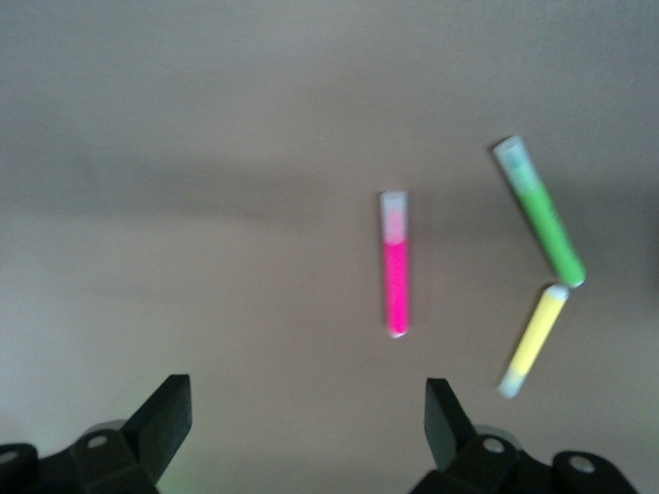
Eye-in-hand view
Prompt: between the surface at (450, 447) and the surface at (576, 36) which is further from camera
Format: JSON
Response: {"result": "surface at (576, 36)"}

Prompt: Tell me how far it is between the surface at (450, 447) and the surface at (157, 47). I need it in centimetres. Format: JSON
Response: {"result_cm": 24.5}

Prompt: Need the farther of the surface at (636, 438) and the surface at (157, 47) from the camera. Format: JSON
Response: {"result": "surface at (636, 438)"}

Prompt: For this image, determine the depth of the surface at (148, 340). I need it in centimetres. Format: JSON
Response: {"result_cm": 37.2}

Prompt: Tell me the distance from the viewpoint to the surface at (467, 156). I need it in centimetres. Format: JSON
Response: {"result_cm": 25.3}

